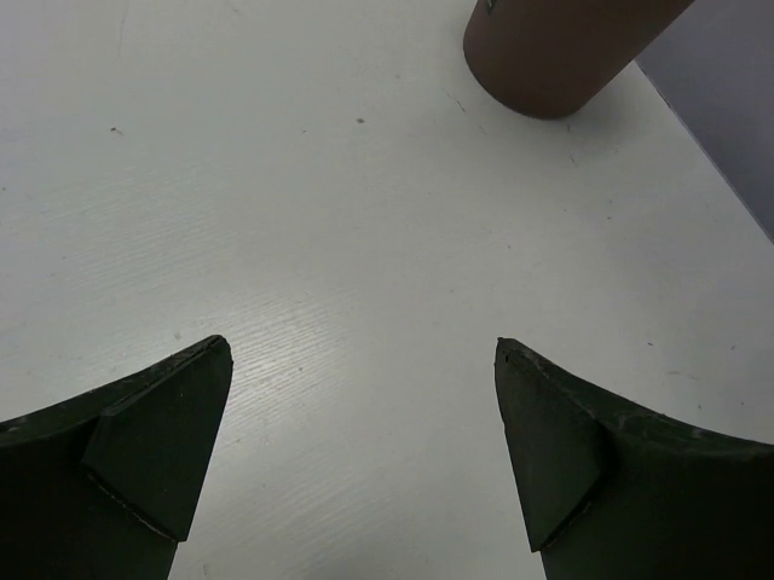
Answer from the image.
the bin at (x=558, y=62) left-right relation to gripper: Right.
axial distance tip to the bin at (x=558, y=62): 35.8 cm.
